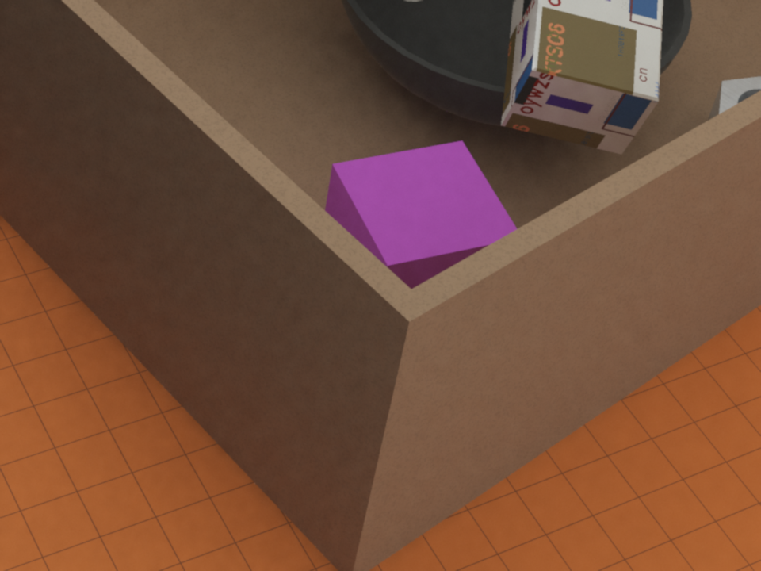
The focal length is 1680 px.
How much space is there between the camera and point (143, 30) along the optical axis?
674 mm

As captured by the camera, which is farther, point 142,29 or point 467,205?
point 142,29

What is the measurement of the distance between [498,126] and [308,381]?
0.22 m

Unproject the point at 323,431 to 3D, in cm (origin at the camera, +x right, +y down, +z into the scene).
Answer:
(-1.6, 4.2, 48.5)

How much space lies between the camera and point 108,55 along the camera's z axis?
48.7 centimetres

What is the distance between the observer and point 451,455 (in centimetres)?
50.4

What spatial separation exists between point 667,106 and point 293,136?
0.515 ft

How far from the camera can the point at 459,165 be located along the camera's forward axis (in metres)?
0.57

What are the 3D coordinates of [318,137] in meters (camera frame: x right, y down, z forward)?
(-0.024, -0.057, 0.645)

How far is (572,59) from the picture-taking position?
0.57 meters

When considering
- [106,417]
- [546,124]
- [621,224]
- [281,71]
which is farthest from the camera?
[281,71]

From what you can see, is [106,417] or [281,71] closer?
[106,417]

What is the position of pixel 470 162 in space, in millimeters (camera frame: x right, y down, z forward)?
(31, -42, 574)

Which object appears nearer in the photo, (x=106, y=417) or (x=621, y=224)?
(x=621, y=224)

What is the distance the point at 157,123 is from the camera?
0.48 m

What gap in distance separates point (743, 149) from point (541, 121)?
3.97 inches

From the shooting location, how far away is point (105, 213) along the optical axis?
534 mm

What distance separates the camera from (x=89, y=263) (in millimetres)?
558

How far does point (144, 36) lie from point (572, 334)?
0.820 feet

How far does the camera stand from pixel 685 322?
0.57m

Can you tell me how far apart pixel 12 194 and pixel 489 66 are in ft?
0.68

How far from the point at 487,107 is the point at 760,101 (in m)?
0.14

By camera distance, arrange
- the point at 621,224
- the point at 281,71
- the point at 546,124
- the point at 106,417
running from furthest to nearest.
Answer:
the point at 281,71
the point at 546,124
the point at 106,417
the point at 621,224
